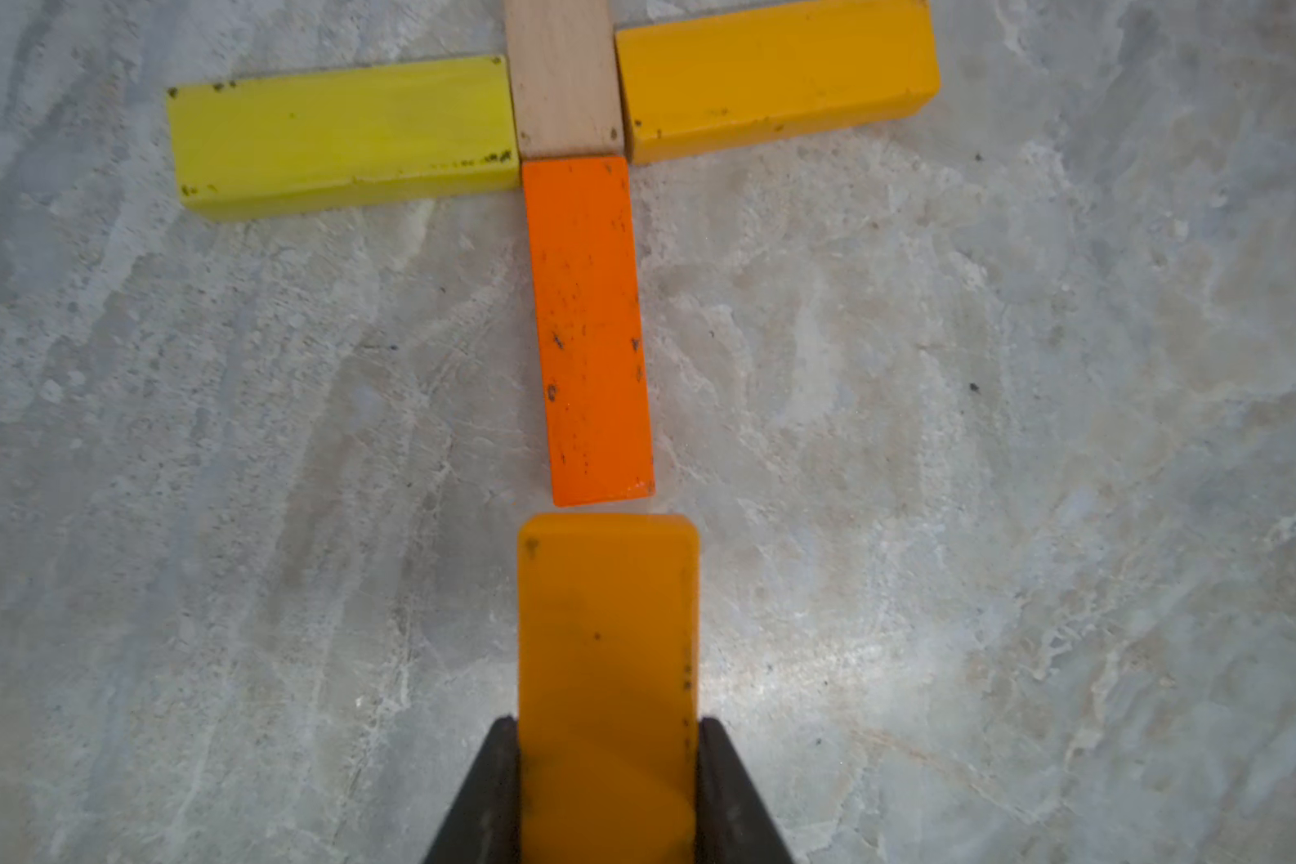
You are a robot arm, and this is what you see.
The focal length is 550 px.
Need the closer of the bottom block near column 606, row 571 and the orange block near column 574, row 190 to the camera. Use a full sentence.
In the comparison between the bottom block near column 606, row 571 and the orange block near column 574, row 190, the closer to the camera is the bottom block.
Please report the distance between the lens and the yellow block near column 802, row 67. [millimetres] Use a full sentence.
The yellow block near column 802, row 67 appears at a camera distance of 154 millimetres.
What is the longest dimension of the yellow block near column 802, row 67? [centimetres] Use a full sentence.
The span of the yellow block near column 802, row 67 along its longest direction is 9.0 centimetres.
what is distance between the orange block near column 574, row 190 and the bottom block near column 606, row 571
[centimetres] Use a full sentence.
As the crow flies, the orange block near column 574, row 190 to the bottom block near column 606, row 571 is 10.6 centimetres.
